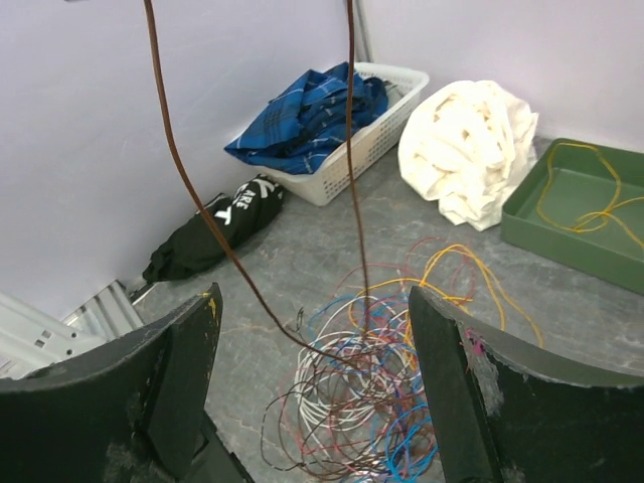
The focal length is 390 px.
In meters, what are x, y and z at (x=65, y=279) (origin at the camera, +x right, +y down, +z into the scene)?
(-0.458, 0.066, 0.702)

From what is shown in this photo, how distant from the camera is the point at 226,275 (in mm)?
687

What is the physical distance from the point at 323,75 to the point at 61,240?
532 mm

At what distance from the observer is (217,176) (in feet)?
2.68

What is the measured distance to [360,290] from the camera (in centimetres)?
58.8

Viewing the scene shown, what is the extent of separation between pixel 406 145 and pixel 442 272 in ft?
0.82

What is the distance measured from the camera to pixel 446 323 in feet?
0.35

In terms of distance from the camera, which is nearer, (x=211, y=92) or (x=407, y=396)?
(x=407, y=396)

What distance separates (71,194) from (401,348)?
1.903ft

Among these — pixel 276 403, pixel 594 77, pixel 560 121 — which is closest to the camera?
pixel 276 403

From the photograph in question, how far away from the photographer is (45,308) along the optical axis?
27.60 inches

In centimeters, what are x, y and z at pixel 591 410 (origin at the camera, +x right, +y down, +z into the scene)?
(3.5, 2.2, 5.1)

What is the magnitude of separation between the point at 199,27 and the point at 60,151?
12.10 inches

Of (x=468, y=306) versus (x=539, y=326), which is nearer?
(x=539, y=326)

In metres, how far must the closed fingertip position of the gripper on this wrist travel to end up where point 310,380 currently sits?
0.40

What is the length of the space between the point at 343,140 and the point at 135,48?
362 millimetres

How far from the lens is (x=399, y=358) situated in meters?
0.50

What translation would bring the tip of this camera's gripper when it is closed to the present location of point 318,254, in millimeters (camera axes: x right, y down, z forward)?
(-1, -1, 511)

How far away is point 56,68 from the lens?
0.57m

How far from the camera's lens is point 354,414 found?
0.47 m

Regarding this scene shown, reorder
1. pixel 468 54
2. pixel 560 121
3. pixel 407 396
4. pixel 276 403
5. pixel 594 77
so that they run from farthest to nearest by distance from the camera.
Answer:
pixel 468 54 > pixel 560 121 > pixel 594 77 > pixel 276 403 > pixel 407 396

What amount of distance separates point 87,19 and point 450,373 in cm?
69.4

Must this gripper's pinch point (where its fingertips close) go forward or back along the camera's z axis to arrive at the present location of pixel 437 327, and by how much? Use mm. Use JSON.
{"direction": "back", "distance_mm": 34}

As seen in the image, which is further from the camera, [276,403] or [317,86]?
[317,86]

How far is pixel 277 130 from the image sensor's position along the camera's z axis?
2.000ft

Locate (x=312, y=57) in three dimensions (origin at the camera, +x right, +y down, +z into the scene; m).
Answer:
(-0.017, -0.398, 0.843)

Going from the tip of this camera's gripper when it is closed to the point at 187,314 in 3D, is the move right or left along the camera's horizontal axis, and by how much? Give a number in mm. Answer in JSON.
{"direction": "left", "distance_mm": 37}
